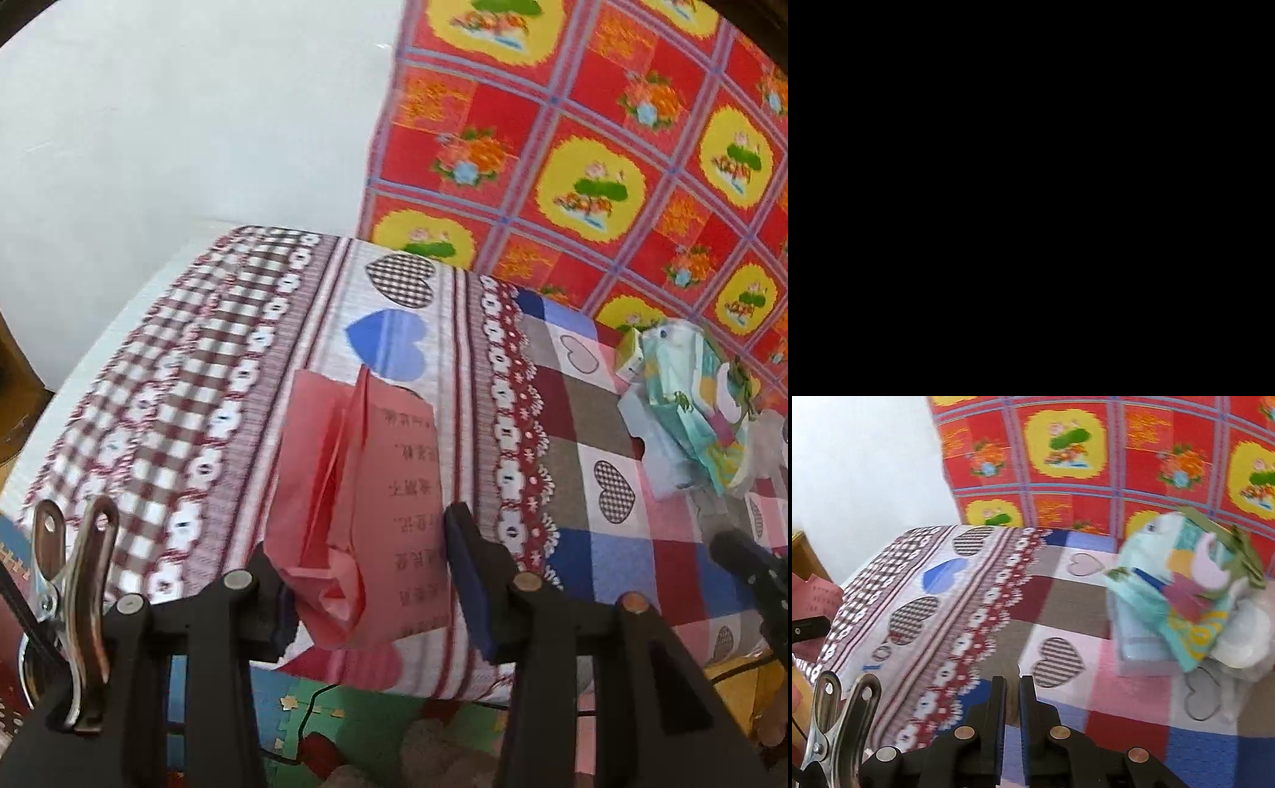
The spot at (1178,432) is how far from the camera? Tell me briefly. It's about 24.3 centimeters away.
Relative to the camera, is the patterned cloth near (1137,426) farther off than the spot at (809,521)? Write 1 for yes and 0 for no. 0
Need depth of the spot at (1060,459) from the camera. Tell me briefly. Looks like 33.5 centimeters.
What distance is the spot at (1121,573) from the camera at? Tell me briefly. Estimated at 20.4 centimeters.
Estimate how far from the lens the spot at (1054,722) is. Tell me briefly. The spot at (1054,722) sits about 8.2 centimeters away.
